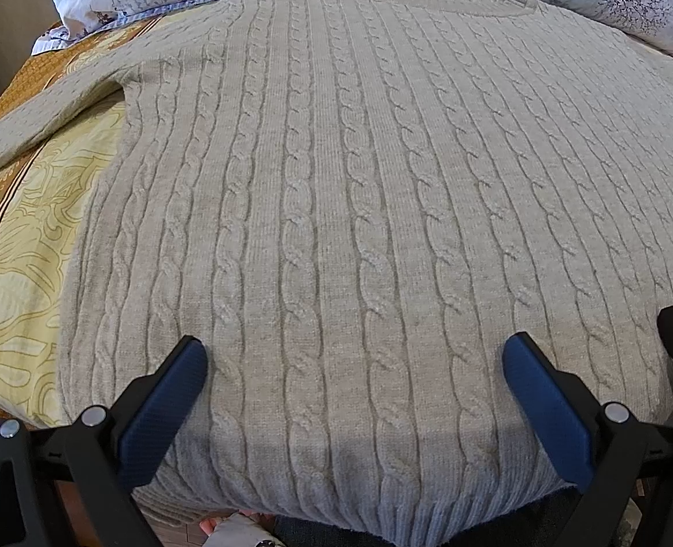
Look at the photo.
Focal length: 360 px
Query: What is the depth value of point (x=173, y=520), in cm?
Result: 11.0 centimetres
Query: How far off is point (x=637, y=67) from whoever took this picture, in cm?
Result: 20.3 centimetres
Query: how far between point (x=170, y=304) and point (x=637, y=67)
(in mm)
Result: 412 millimetres
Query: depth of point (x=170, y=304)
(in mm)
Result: 118 millimetres
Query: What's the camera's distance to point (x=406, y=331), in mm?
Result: 112 millimetres
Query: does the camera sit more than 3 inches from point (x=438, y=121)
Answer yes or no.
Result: yes
